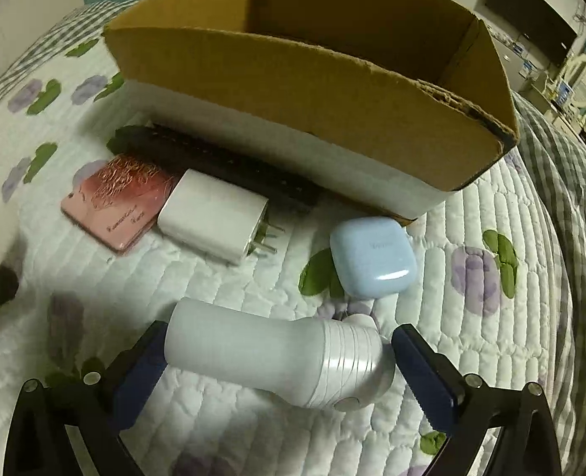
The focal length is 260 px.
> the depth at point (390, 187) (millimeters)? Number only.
123
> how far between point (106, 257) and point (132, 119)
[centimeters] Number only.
12.2
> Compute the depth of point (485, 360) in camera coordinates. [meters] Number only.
0.110
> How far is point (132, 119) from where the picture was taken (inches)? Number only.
6.5
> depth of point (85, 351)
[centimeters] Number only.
8.6
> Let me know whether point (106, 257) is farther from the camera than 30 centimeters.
no
